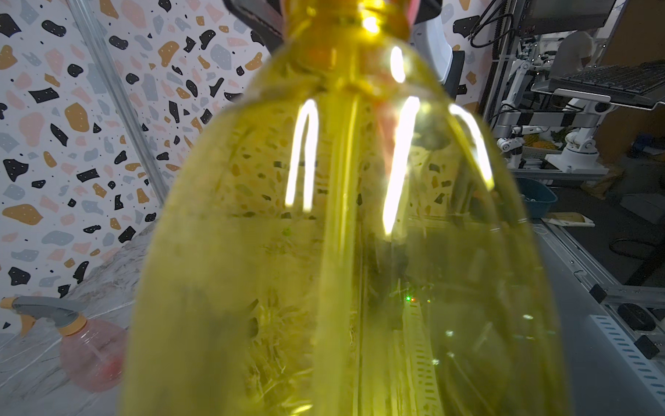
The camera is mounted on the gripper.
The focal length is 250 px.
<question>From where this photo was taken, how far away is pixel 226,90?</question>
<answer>753 mm</answer>
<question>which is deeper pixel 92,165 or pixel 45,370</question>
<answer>pixel 92,165</answer>
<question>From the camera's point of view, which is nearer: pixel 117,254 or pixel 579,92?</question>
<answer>pixel 579,92</answer>
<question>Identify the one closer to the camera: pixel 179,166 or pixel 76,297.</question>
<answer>pixel 76,297</answer>
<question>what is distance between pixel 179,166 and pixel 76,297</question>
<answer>462 mm</answer>
